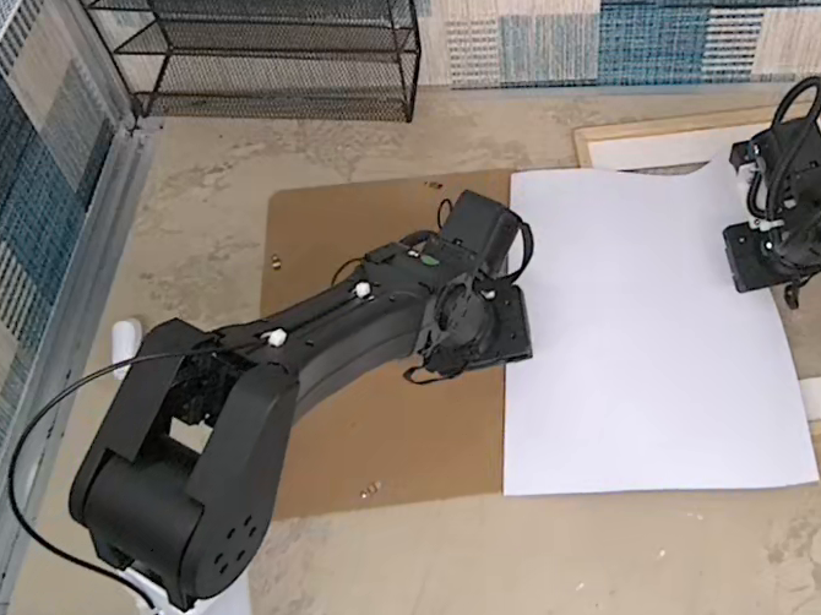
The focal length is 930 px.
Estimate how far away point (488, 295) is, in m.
0.876
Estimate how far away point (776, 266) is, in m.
0.895
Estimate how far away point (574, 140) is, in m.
1.167
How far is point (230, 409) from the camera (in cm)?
49.4
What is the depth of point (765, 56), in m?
1.253
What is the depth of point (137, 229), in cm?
110.6
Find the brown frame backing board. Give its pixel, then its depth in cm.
(322, 223), 113.1 cm
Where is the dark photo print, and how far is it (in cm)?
(647, 371), 95.7 cm
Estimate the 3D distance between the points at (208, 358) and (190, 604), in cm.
13.2
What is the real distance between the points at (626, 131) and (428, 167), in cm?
25.5
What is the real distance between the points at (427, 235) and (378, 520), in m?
0.303
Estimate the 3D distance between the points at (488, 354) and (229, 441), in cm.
38.1
